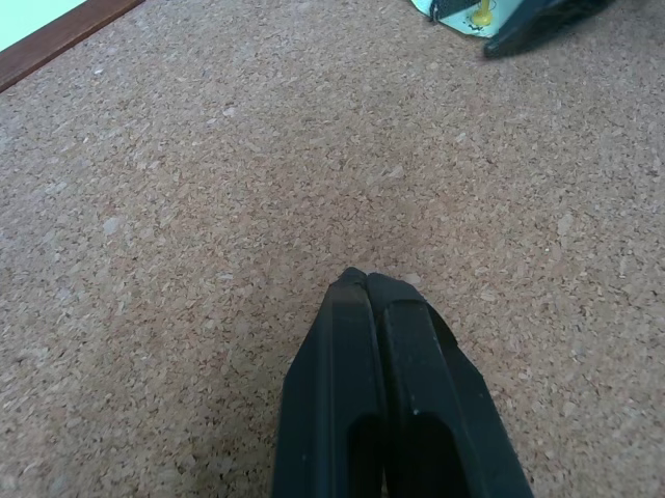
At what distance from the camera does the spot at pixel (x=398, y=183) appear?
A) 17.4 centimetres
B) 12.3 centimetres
B) 12.3 centimetres
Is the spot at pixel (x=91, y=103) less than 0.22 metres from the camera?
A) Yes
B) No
A) Yes
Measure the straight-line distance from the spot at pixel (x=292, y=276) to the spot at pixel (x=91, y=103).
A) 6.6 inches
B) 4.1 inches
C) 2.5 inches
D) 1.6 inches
B) 4.1 inches
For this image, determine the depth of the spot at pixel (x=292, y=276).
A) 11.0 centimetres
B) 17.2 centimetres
A) 11.0 centimetres
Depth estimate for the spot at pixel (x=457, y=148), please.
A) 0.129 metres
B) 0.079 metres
A) 0.129 metres
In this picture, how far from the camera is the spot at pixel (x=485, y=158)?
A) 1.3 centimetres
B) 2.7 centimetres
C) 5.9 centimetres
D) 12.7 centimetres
D) 12.7 centimetres
